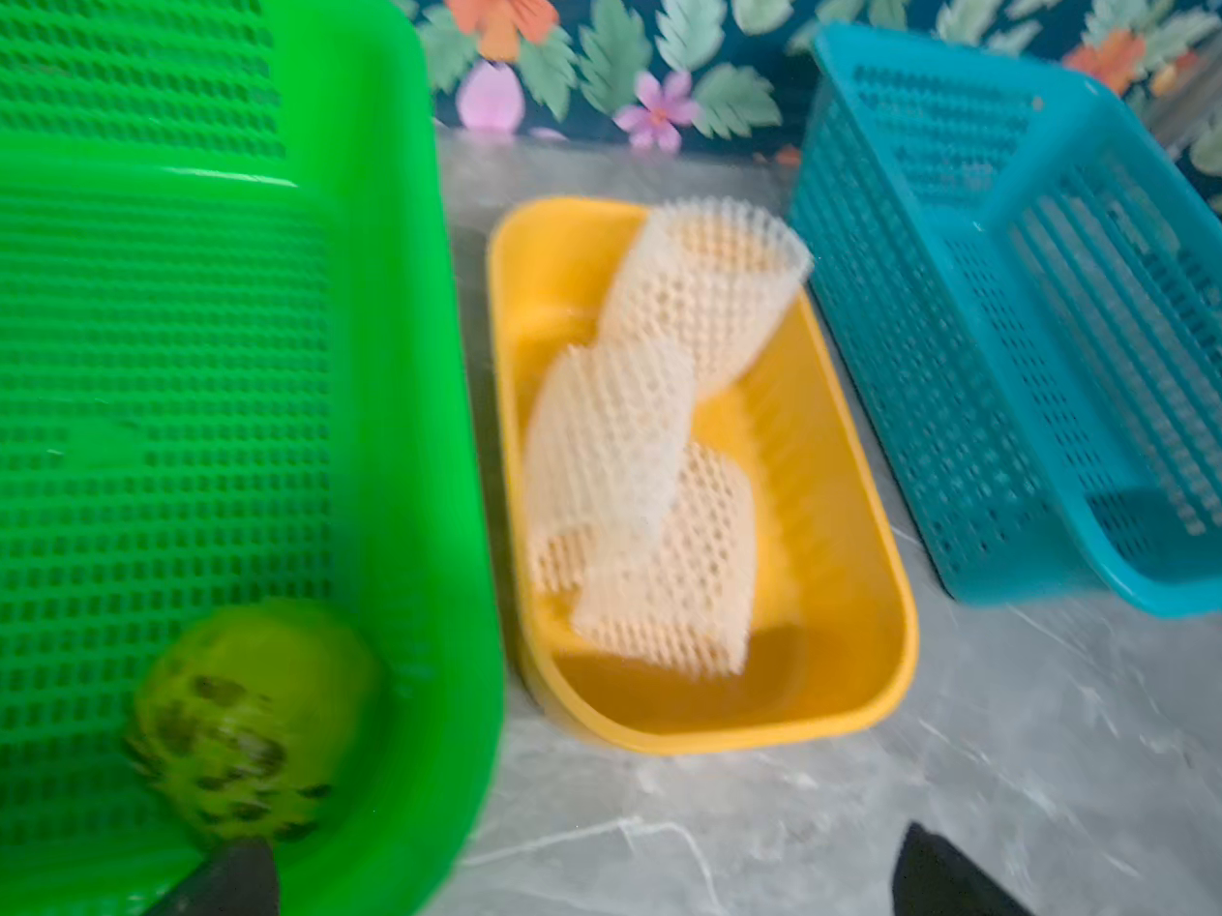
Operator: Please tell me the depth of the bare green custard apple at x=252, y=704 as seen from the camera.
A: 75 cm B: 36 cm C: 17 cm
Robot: C: 17 cm
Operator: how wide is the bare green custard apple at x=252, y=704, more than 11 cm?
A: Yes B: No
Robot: B: No
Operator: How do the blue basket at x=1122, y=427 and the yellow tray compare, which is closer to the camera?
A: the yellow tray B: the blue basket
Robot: A: the yellow tray
